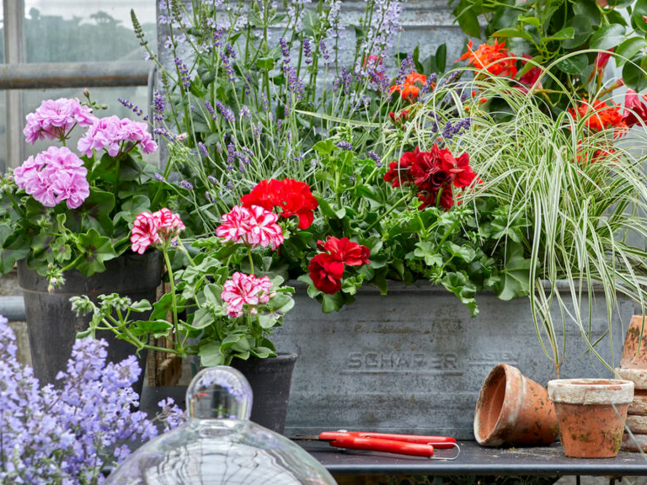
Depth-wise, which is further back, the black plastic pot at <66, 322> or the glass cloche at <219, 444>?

The black plastic pot.

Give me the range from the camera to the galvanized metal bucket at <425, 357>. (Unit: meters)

Roughly 1.860 m.

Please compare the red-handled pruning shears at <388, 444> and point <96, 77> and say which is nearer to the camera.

The red-handled pruning shears at <388, 444>.

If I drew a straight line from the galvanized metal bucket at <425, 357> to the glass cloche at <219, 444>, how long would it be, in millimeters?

Roughly 612 mm.

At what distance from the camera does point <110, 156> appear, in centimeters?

Roughly 185.2 cm.

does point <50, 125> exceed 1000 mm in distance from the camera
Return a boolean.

True

